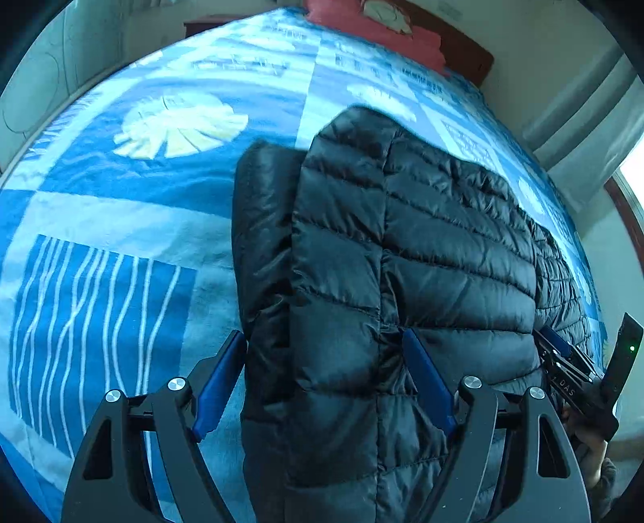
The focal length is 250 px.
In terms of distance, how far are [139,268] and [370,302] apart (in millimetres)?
133

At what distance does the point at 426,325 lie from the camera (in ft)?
0.402

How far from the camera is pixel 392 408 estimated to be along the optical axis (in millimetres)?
98

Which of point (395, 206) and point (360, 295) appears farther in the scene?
point (395, 206)

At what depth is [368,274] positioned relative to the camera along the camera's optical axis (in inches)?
4.66

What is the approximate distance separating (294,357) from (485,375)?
123 mm

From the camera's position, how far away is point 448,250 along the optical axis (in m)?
0.143

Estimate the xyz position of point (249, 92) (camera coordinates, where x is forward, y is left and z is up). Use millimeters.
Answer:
(229, 88, 210)

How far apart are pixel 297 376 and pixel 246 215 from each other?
0.270 ft

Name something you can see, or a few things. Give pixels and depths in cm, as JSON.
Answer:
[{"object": "black quilted puffer jacket", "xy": [423, 241], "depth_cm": 13.9}, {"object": "blue patterned bed", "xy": [120, 209], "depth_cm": 12.4}]

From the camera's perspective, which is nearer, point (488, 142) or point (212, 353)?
point (212, 353)

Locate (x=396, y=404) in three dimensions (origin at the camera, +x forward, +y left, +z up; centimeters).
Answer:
(9.9, -3.4, -6.4)

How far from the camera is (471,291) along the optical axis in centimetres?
13.7

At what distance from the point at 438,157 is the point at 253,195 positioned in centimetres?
16.5

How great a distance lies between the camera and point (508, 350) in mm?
136

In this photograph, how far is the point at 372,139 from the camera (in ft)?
0.523

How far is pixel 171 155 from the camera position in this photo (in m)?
0.155

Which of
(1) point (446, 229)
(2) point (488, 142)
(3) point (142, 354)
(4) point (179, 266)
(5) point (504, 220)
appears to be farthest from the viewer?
(2) point (488, 142)
